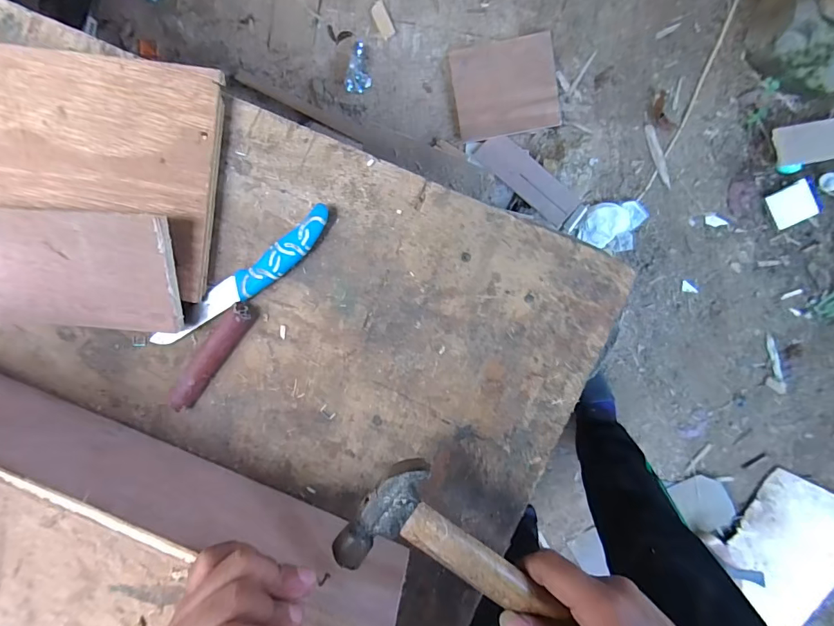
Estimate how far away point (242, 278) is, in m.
0.330
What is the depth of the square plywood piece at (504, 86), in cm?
104.8
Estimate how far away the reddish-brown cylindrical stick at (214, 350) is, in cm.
34.0
